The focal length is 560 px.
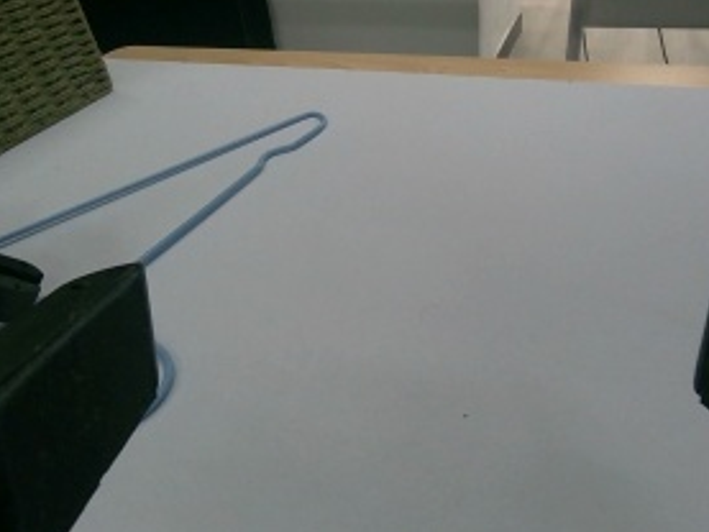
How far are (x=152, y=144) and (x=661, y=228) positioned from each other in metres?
0.369

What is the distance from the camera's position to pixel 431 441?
212 millimetres

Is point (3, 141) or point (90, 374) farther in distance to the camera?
point (3, 141)

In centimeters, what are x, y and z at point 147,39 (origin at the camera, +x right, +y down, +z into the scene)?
(-54.4, -59.6, 146.4)

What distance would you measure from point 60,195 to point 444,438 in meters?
0.328

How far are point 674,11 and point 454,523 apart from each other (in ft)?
5.587

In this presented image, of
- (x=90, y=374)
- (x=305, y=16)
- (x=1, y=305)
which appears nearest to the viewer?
(x=90, y=374)

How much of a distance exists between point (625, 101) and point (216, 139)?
31.1 cm

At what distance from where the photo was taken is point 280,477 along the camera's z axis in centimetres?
20.9

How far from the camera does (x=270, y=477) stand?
21.0 centimetres

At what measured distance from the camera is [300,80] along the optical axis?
511 mm

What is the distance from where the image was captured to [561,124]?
38.5 cm

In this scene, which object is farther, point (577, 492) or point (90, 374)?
point (577, 492)

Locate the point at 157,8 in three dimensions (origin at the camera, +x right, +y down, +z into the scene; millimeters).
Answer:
(-511, -669, 1444)

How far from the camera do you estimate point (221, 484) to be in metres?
0.210

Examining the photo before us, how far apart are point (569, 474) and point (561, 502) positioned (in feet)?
0.036

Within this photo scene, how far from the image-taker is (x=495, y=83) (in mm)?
449

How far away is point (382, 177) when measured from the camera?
0.362 metres

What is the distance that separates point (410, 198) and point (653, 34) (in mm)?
2383

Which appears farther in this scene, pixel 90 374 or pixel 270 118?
pixel 270 118

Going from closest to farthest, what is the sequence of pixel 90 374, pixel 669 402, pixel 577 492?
pixel 90 374 < pixel 577 492 < pixel 669 402

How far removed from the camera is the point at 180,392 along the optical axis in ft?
0.809

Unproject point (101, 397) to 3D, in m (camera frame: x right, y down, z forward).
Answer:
(-0.033, 0.017, 0.075)
